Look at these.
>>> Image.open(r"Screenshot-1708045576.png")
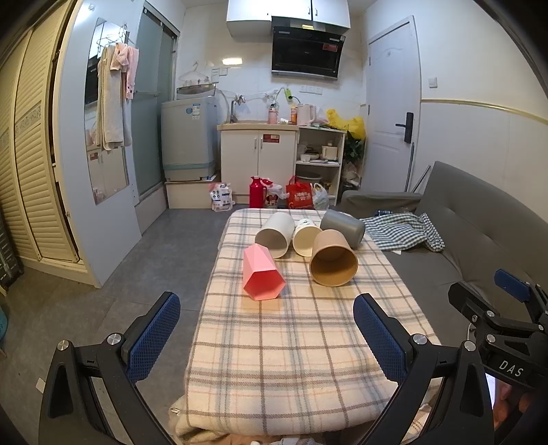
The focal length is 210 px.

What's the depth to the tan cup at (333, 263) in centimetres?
around 42.5 centimetres
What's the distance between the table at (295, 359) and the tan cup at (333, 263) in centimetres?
around 23.6 centimetres
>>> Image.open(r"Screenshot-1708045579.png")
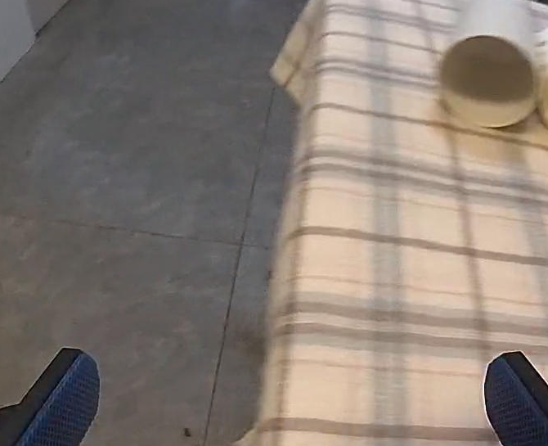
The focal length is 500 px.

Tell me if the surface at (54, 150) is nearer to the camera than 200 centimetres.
yes
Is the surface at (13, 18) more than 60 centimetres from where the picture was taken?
yes
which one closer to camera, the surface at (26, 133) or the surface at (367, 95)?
the surface at (367, 95)
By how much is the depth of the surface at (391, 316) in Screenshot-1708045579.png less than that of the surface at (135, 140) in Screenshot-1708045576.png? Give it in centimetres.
107.1 centimetres
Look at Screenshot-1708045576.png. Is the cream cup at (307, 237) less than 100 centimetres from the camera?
yes
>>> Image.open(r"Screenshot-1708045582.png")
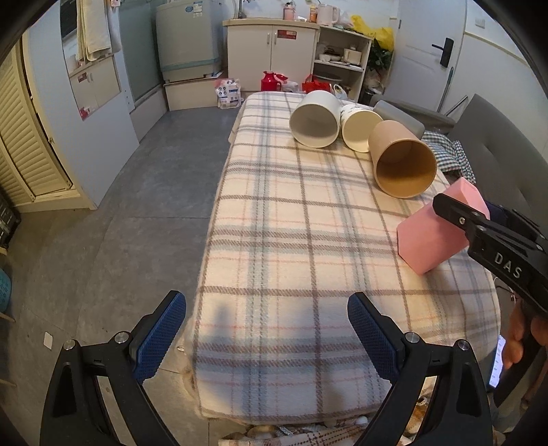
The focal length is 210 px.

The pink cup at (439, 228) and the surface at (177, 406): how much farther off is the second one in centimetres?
around 29.3 centimetres
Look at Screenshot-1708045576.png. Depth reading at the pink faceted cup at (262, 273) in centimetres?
around 31.8 centimetres
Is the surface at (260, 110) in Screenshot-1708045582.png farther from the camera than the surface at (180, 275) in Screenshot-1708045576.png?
no
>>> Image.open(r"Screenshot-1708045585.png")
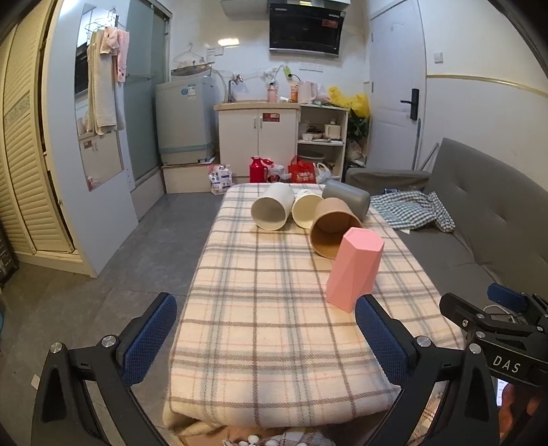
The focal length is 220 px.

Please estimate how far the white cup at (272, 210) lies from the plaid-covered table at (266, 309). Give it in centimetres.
around 21.8 centimetres
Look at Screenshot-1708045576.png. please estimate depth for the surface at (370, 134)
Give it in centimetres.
around 182.0 centimetres
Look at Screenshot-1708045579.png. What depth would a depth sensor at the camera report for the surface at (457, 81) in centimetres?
around 32.1 centimetres
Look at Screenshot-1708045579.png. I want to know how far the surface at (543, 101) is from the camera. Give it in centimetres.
around 31.5 centimetres
